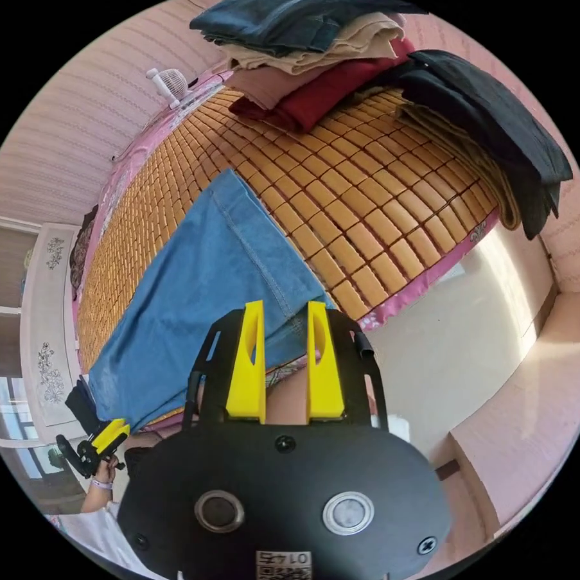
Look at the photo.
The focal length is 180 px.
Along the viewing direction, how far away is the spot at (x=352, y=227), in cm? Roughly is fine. 18 cm.
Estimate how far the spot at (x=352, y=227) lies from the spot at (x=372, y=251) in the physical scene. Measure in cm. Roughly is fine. 3 cm.
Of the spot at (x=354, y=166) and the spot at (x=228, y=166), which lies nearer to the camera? The spot at (x=354, y=166).
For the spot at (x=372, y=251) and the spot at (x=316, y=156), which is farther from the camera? The spot at (x=316, y=156).
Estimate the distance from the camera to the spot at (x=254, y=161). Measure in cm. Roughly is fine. 24 cm.
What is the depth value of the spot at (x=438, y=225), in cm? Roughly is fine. 15 cm.
